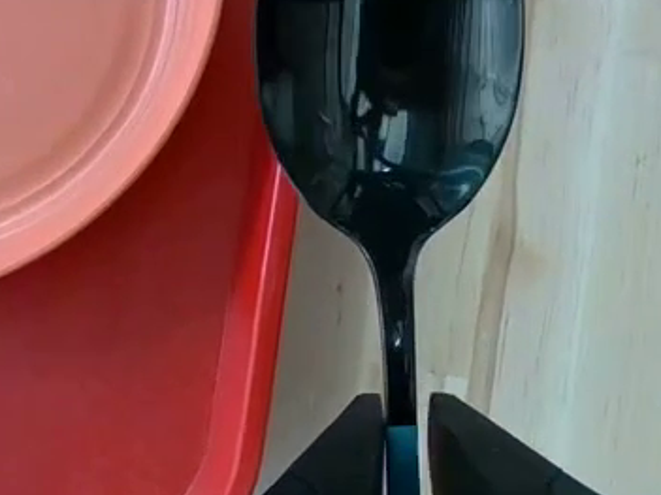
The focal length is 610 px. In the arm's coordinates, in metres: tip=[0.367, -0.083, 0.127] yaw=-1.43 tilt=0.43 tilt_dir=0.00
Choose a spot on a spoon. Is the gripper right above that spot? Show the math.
Spoon: pixel (390, 87)
Spot straight below the gripper: (362, 391)
Offset right in the image ~ -0.006 m (as if seen from straight overhead; perspective puts the point's pixel right of the landing spot)
Offset up in the image ~ 0.051 m
Image right, in the arm's axes = (cos(yaw), sin(yaw)) = (cos(-1.43), sin(-1.43)) = (0.140, -0.990)
Image up, in the arm's axes = (-sin(yaw), cos(yaw)) = (0.990, 0.140)
Move = offset right * image right + offset up * image up = -0.006 * (0.140, -0.990) + 0.051 * (0.990, 0.140) = (0.050, 0.013) m
New position = tip + move = (0.367, -0.083) + (0.050, 0.013) = (0.417, -0.070) m
Distance to move = sqrt(0.050**2 + 0.013**2) = 0.052 m
Lined up (within 0.02 m)? 0.052 >= 0.02, so no
